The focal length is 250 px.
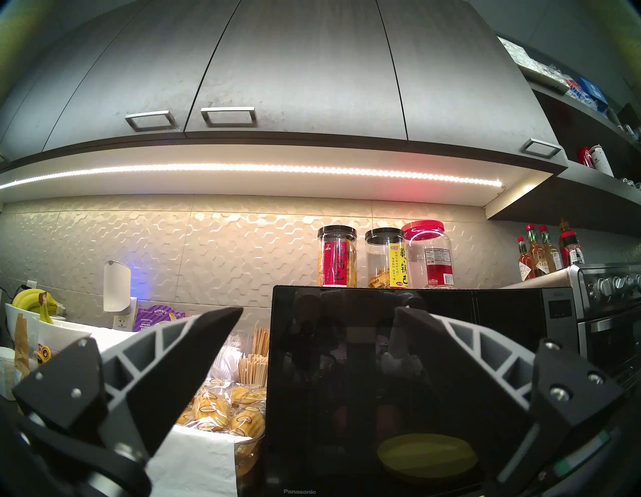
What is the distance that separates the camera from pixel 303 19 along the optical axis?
593 mm

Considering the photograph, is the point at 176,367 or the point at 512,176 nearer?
the point at 176,367

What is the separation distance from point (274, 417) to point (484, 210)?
92.3 centimetres

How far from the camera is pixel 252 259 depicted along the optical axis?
74.2 centimetres

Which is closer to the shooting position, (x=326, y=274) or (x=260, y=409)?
(x=260, y=409)

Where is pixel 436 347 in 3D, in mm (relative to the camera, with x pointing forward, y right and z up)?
(85, 43, -37)

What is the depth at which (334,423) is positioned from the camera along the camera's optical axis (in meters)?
0.27

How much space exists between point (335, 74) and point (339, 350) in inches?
22.58

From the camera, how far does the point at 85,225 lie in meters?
0.75

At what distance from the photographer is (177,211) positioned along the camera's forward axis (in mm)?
778

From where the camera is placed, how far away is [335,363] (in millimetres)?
291

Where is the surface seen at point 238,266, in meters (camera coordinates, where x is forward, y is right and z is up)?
(0.734, -0.247, -0.059)

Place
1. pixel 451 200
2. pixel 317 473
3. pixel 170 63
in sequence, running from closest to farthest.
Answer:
pixel 317 473, pixel 170 63, pixel 451 200

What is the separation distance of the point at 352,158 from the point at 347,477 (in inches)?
22.86

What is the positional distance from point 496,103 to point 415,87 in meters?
0.23

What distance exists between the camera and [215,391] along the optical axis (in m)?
0.37

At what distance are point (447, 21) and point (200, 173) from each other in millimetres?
936

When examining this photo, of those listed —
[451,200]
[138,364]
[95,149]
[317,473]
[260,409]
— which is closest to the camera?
[138,364]

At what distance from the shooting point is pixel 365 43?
0.57 metres

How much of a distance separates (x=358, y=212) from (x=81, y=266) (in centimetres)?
97.6

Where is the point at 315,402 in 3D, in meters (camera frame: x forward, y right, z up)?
(0.279, -0.005, -0.187)

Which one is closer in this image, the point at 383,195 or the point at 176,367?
the point at 176,367

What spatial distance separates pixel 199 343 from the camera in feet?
0.26
